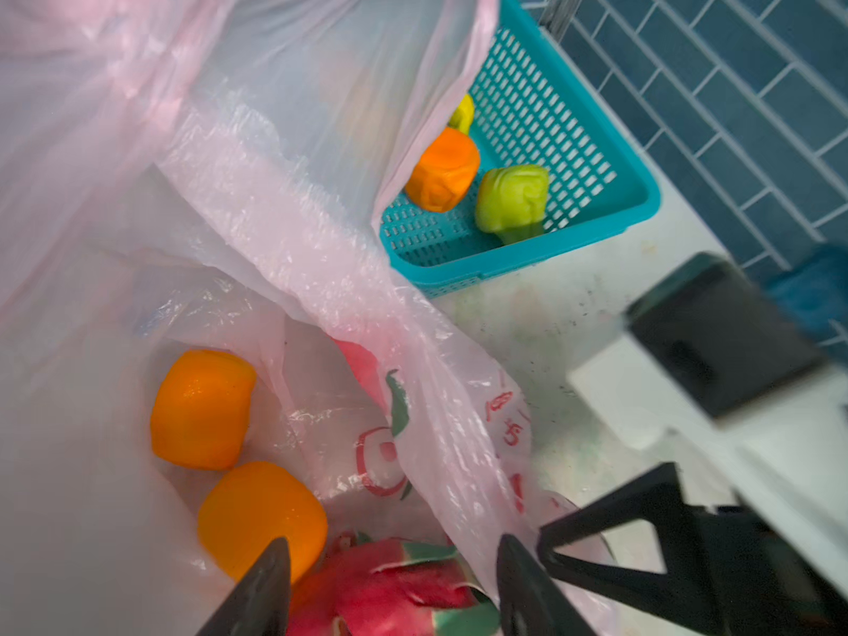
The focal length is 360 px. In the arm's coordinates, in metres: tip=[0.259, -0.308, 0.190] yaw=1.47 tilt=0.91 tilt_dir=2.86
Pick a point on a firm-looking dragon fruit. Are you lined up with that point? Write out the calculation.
Firm-looking dragon fruit: pixel (390, 589)
Where the gripper would land if it went straight down: (329, 534)
Gap right in the picture ≈ 0.025 m
Gap up in the picture ≈ -0.022 m
Picture right, in the arm's axes = (cos(yaw), sin(yaw)) = (cos(1.47), sin(1.47)) = (0.101, 0.995)
Picture up, in the arm's axes = (-sin(yaw), cos(yaw)) = (-0.995, 0.101)
Move = gap right × picture right + gap up × picture up = 0.025 × (0.101, 0.995) + (-0.022) × (-0.995, 0.101) = (0.024, 0.023) m
Goal = tip + move = (0.259, -0.308) + (0.024, 0.023) = (0.283, -0.285) m
Length of the move = √(0.024² + 0.023²) = 0.033 m
Lined up (within 0.02 m)? 0.033 ≥ 0.02, so no
